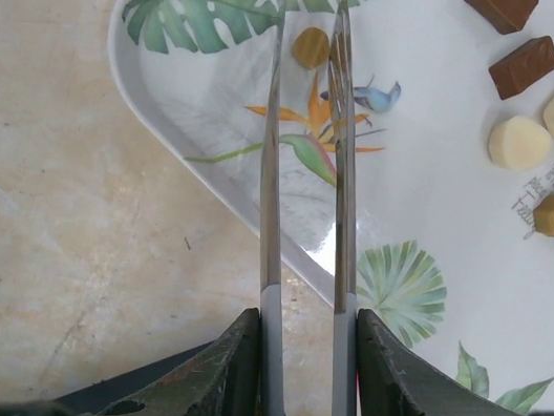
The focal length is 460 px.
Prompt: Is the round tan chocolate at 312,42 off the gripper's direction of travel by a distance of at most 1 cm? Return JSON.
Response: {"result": false}

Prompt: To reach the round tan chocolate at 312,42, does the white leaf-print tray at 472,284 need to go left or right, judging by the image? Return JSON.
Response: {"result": "left"}

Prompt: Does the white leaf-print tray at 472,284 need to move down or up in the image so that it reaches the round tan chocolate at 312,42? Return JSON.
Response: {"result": "up"}

